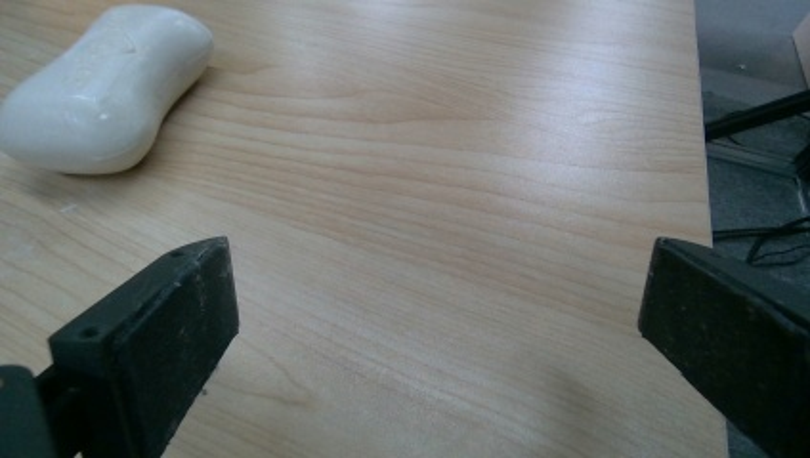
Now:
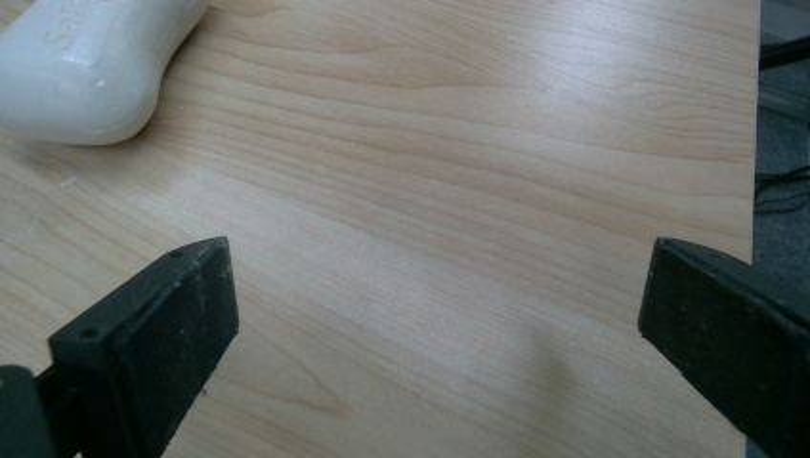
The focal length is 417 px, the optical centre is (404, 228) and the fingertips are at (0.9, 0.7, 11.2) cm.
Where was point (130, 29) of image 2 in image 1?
[136, 75]
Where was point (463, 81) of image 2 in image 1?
[433, 116]
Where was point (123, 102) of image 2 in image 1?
[124, 132]
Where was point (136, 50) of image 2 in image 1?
[140, 92]
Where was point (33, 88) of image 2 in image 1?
[45, 121]
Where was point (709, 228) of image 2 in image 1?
[671, 228]
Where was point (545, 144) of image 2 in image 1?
[510, 163]
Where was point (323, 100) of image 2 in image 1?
[306, 135]
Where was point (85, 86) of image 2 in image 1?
[90, 118]
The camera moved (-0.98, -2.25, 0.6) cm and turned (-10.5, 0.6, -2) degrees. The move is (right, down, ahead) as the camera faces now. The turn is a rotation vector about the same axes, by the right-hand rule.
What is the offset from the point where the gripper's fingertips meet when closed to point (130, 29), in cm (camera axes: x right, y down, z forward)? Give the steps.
In image 1: (136, 75)
Lens distortion: small
With the camera's turn undone = (136, 75) rotated by (10.5, -0.6, 2) degrees = (112, -31)
Disparity in y = -31 - 29 = -60 px
Pixels from centre = -31 - 228 = -259 px
Depth = (focal length · move down - pixels from centre · move ahead) / disparity = (417 · (-2.25) - (-259) · 0.6) / (-60) = (-938.25 - (-155.4)) / (-60) = -782.85 / (-60) = 13.0 cm
Right of the camera = (x - centre x) · depth / focal length = (130 - 404) · 13.0 / 417 = -8.5 cm
Down from the camera = (y - centre y) · depth / focal length = (29 - 228) · 13.0 / 417 = -6.2 cm
From the fingertips = (right, down, depth) - fingertips = (-8.5, -6.2, 13.0) - (0.9, 0.7, 11.2) = (-9.4, -6.9, 1.8) cm
Between the fingers? no
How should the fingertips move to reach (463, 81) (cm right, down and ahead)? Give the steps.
In image 1: (433, 116)
Lens distortion: small
With the camera's turn undone = (433, 116) rotated by (10.5, -0.6, 2) degrees = (436, 30)
Disparity in y = 30 - 81 = -51 px
Pixels from centre = 30 - 228 = -198 px
Depth = (focal length · move down - pixels from centre · move ahead) / disparity = (417 · (-2.25) - (-198) · 0.6) / (-51) = (-938.25 - (-118.8)) / (-51) = -819.45 / (-51) = 16.1 cm
Right of the camera = (x - centre x) · depth / focal length = (463 - 404) · 16.1 / 417 = 2.3 cm
Down from the camera = (y - centre y) · depth / focal length = (81 - 228) · 16.1 / 417 = -5.7 cm
From the fingertips = (right, down, depth) - fingertips = (2.3, -5.7, 16.1) - (0.9, 0.7, 11.2) = (1.4, -6.4, 4.9) cm
Between the fingers? no
